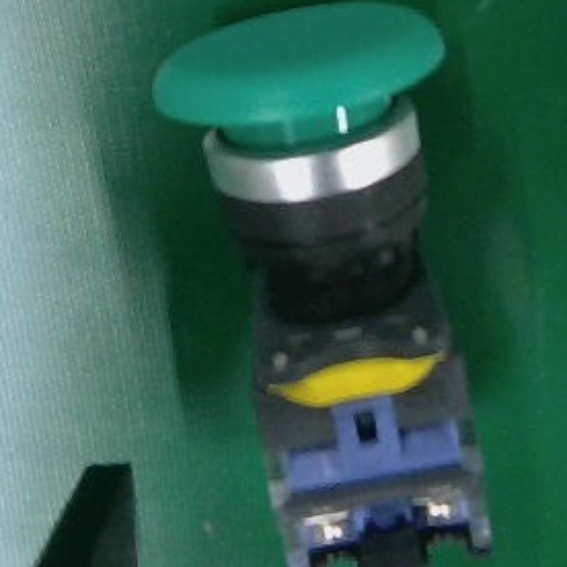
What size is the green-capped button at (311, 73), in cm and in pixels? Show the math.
Physical size ~ 4.0 cm
Edges: (157, 105), (441, 48)
Size in pixels = sqrt((441 - 157)**2 + (105 - 48)**2) = 290 px
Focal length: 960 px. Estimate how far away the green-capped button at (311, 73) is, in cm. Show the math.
Depth = focal length * physical size / size in pixels = 960 * 4.0 / 290 = 13.2 cm
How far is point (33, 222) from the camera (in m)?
0.153
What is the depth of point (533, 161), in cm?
15.4
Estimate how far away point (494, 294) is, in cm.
16.1
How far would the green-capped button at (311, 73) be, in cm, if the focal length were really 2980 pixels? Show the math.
Depth = focal length * physical size / size in pixels = 2980 * 4.0 / 290 = 41.1 cm
